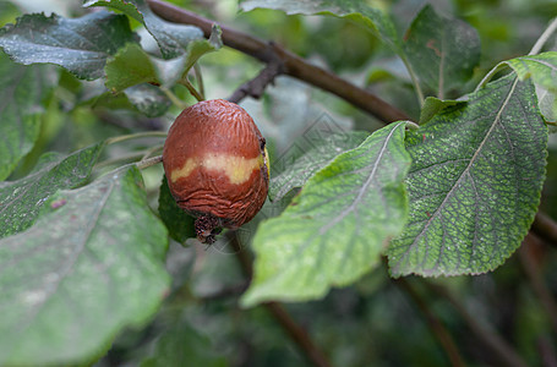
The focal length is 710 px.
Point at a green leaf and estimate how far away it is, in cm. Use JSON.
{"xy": [471, 184], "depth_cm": 24.9}
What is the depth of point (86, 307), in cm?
19.4
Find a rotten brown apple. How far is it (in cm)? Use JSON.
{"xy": [217, 166], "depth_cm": 24.2}
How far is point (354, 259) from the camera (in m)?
0.200
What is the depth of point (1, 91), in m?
0.335
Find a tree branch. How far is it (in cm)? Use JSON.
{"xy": [257, 83], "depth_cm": 30.4}
